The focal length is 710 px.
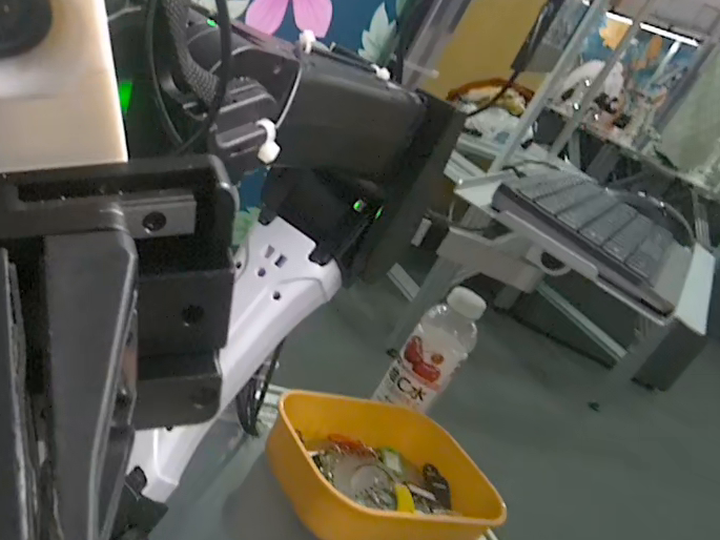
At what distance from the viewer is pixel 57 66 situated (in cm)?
12.4

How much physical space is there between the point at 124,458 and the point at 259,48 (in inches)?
7.89

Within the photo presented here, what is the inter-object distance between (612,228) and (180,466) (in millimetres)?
474

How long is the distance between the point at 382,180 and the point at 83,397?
0.372 metres

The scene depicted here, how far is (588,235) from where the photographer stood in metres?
0.700

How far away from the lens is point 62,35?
116 millimetres

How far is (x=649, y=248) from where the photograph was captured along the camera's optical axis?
79.9 centimetres

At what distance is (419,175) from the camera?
1.582 feet

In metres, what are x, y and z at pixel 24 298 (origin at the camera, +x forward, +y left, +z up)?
(0.146, 0.073, -0.007)

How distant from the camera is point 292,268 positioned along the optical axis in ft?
1.607

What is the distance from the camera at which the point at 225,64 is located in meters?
0.262

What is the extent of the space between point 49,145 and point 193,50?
128mm

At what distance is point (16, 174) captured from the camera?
157 millimetres

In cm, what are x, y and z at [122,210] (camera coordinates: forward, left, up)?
(16.6, 5.7, 1.3)

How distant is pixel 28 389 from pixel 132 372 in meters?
0.023

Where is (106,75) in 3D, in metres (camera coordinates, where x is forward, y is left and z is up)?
(0.140, 0.052, 0.039)

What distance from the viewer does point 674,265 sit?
819 millimetres
